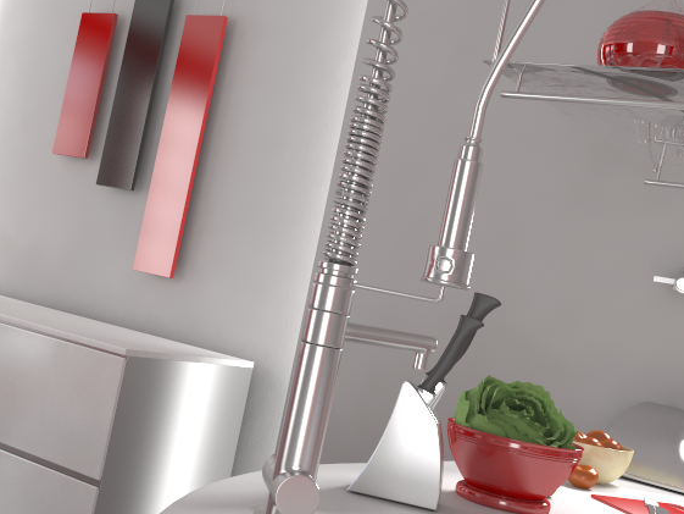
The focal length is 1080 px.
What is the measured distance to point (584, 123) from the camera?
2.30 m

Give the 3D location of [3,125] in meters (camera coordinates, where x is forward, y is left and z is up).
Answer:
(4.80, 1.50, 0.58)

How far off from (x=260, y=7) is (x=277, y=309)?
1141 millimetres

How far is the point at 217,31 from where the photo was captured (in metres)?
4.06

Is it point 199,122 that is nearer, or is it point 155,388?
point 155,388

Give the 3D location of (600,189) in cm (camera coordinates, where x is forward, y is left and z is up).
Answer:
(296, -71, 18)

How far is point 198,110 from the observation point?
406 cm

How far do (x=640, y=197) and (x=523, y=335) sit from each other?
0.50m

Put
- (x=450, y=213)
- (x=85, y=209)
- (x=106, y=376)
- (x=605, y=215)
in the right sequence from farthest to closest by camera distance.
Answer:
(x=85, y=209)
(x=106, y=376)
(x=605, y=215)
(x=450, y=213)

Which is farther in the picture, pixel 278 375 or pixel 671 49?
pixel 278 375

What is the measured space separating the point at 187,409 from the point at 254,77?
128 centimetres

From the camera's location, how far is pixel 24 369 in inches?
136

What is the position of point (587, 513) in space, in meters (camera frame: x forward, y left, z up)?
(1.87, -0.42, -0.44)

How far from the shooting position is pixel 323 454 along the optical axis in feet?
11.0

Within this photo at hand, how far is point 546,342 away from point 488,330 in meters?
0.18

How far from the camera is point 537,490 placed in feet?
5.64

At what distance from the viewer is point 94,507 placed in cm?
321

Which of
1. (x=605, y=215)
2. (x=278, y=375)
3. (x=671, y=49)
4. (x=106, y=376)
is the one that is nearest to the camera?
(x=671, y=49)

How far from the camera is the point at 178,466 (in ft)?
11.4

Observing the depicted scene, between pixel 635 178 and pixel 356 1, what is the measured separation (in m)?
1.34

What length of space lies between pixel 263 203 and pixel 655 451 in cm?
184

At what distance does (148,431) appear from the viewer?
3347 mm

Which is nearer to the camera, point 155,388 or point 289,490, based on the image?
point 289,490
